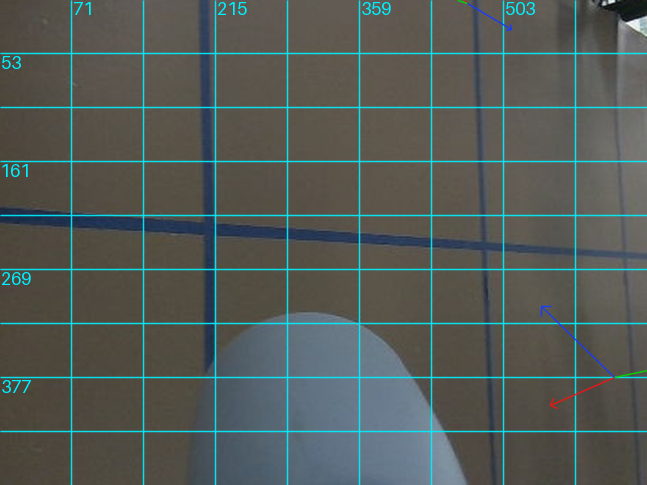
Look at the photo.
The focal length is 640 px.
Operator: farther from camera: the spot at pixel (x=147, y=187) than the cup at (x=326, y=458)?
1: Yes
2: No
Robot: 1
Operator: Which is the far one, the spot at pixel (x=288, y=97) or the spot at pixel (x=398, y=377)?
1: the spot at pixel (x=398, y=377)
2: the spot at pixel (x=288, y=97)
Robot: 2
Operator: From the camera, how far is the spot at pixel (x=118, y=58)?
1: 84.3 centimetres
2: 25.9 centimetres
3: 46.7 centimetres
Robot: 3
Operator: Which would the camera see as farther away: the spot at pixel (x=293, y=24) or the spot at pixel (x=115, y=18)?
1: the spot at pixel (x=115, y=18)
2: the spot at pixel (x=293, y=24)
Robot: 2
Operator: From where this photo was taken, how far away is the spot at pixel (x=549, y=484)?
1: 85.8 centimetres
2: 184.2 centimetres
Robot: 1
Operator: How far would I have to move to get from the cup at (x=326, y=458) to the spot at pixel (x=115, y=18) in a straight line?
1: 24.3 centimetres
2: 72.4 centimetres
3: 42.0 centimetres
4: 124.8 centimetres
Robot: 3
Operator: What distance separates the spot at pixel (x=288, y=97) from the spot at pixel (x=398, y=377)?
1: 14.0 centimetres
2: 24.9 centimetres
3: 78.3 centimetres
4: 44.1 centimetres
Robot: 4
